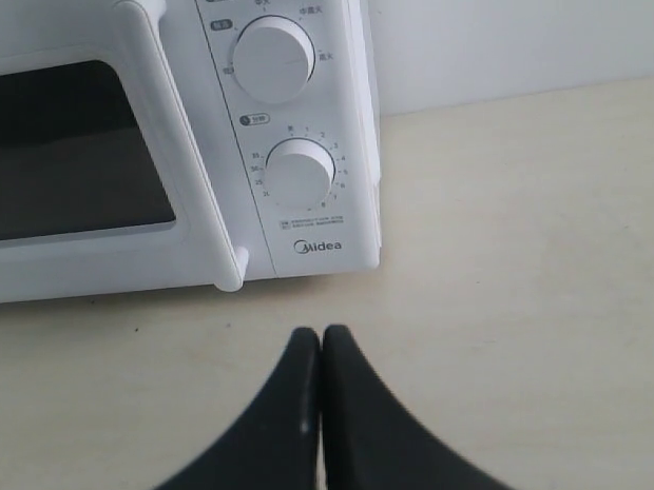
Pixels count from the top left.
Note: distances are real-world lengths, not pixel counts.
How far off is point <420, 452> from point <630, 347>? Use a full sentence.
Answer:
The vector from point <630, 347> to point <420, 452> has a length of 30.7 centimetres.
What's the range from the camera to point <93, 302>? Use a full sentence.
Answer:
The z-distance from the camera to point <93, 302> is 45.6 centimetres.
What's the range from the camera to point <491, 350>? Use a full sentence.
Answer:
Along the camera's viewing axis, point <491, 350> is 33.9 centimetres out.
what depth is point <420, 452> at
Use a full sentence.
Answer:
In camera coordinates, point <420, 452> has a depth of 7.1 centimetres.
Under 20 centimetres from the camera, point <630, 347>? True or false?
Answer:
False.
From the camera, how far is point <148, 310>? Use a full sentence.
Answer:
The range from the camera to point <148, 310> is 43.4 centimetres.
